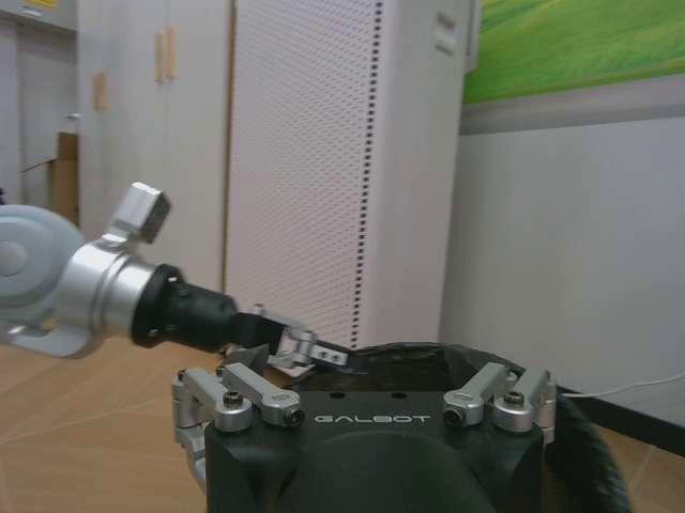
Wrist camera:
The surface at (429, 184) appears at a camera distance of 90.6 centimetres.
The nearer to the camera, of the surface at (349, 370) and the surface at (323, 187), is the surface at (349, 370).
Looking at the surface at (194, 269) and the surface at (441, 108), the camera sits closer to the surface at (441, 108).
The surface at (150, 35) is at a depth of 150.2 centimetres.
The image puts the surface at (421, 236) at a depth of 91.4 centimetres.
